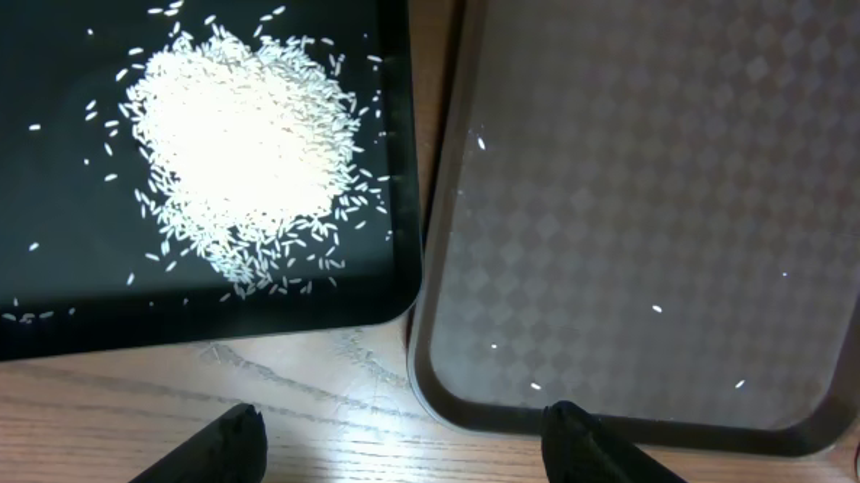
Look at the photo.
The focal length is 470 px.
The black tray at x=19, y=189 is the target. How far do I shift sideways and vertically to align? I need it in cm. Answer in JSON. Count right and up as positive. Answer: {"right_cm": -19.0, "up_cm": 0.2}
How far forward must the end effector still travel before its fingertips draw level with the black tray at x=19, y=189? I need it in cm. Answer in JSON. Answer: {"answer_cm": 15.5}
